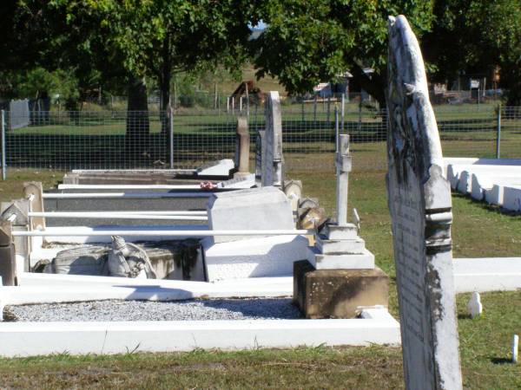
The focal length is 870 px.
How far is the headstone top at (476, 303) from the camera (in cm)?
749.6
